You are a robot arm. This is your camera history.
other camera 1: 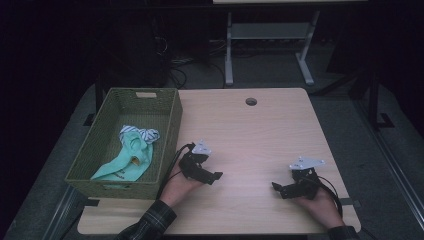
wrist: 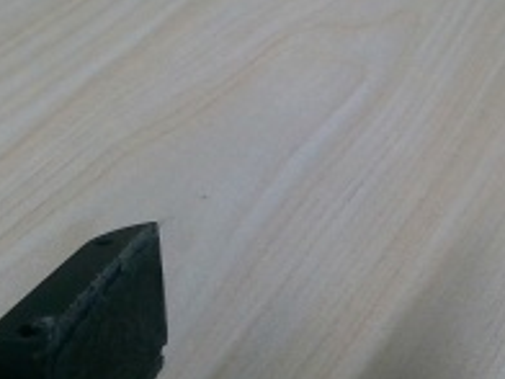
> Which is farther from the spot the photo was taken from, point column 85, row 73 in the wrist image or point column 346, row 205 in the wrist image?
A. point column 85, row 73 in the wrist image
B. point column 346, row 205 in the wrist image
A
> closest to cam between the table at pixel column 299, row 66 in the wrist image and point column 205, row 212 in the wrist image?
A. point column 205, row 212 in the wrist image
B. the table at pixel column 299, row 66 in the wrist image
A
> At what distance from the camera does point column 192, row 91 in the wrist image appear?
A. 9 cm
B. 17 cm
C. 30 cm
B
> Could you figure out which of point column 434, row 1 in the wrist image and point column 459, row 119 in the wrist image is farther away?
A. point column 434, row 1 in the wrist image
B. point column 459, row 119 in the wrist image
A
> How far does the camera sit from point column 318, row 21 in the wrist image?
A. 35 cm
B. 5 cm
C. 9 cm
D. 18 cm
D
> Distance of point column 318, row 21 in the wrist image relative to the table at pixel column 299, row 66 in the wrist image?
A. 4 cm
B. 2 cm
B
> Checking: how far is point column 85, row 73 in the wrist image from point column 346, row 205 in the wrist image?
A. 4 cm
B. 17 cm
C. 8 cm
C
